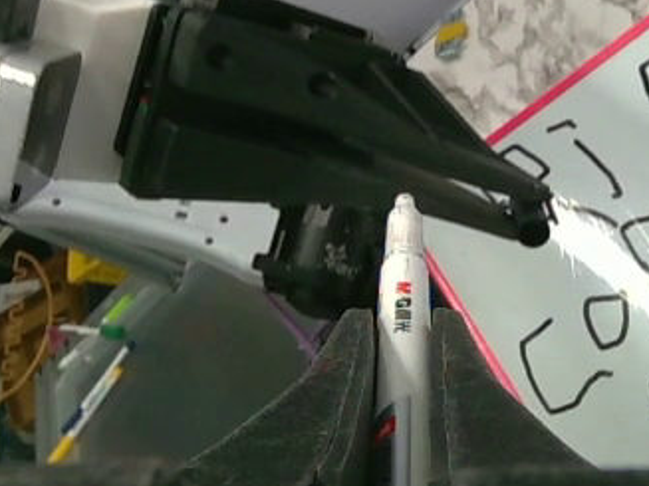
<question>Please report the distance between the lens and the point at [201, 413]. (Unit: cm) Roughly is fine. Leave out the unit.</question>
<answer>81</answer>
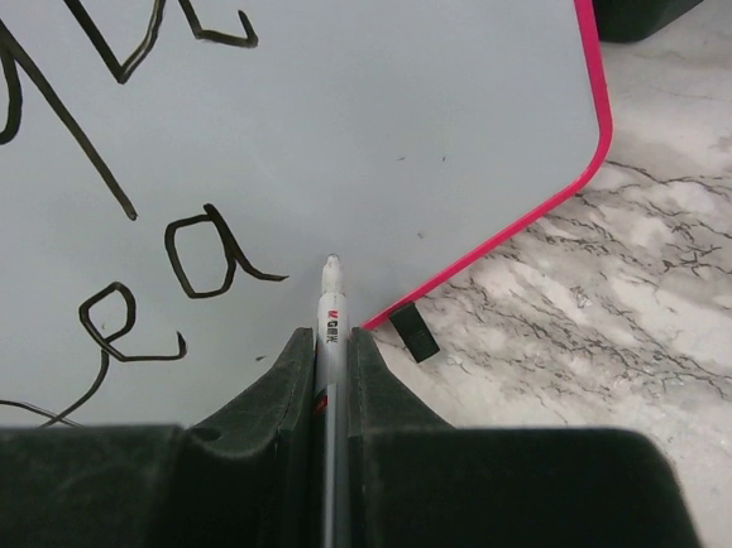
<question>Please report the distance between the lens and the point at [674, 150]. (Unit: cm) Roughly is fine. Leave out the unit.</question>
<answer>24</answer>
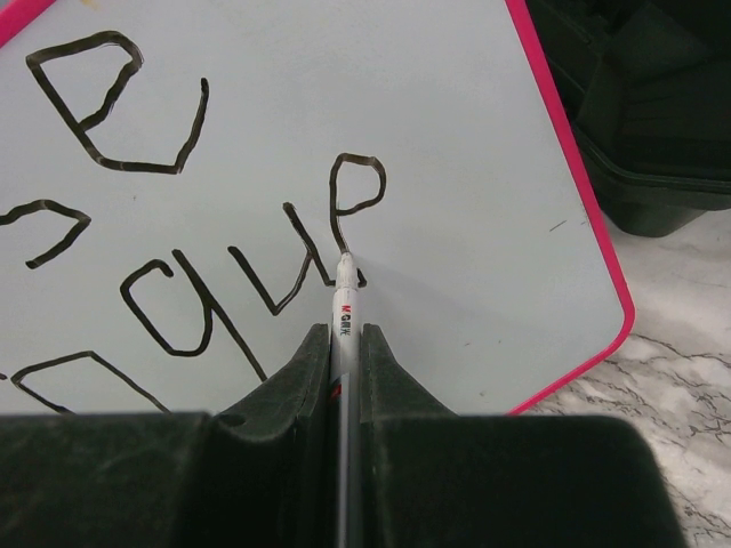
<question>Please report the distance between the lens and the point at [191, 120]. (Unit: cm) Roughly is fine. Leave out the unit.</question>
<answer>15</answer>
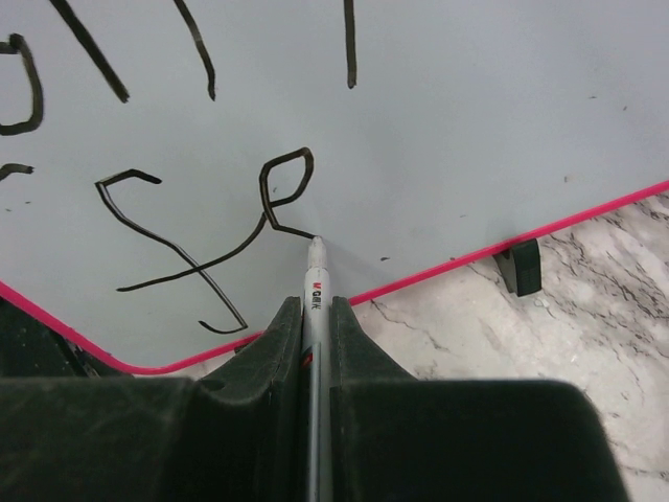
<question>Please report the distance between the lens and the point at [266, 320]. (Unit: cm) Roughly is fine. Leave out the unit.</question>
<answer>22</answer>
